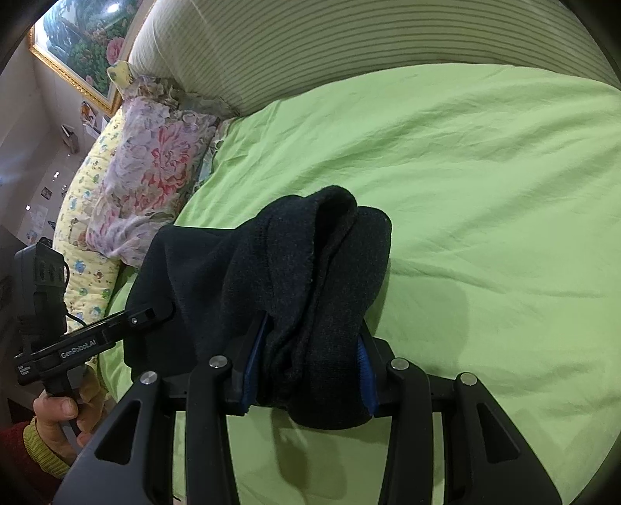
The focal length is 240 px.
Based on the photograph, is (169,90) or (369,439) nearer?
(369,439)

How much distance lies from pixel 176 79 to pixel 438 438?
0.609 m

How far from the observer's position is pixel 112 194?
0.358 m

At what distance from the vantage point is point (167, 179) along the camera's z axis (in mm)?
369

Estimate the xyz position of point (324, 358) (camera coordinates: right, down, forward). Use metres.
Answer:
(0.006, 0.043, 0.090)

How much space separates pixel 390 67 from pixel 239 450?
464 mm

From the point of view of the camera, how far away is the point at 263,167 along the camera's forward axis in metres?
0.303

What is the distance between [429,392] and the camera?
5.8cm

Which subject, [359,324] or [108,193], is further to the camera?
[108,193]

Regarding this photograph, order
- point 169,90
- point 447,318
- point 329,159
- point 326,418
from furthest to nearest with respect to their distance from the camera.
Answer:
point 169,90, point 329,159, point 447,318, point 326,418

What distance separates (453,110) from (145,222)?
47.1 cm

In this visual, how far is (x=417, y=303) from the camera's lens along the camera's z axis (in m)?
0.150

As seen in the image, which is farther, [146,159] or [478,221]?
[146,159]

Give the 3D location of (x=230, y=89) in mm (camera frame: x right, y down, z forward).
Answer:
(-145, -298, 343)

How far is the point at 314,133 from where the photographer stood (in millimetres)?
260

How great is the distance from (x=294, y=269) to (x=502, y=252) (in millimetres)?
140

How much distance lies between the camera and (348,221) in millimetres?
116

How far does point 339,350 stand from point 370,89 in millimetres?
274

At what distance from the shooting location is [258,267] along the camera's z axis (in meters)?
0.106

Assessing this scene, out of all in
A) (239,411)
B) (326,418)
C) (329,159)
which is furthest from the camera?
(329,159)

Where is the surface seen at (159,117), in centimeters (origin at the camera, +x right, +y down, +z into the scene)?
(-30.2, -27.3, 35.3)

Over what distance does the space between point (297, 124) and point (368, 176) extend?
0.145m

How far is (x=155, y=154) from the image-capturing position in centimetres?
35.6
